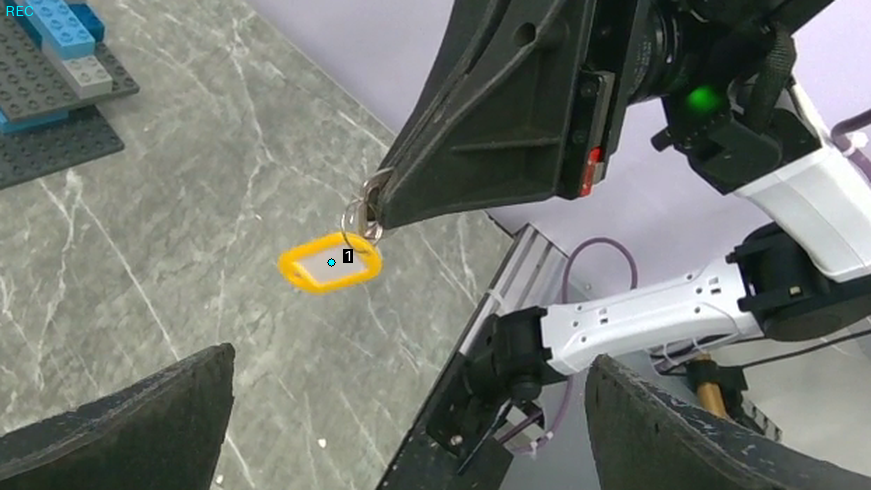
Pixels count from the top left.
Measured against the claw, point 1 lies left.
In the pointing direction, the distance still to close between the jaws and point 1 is 6.5 cm.
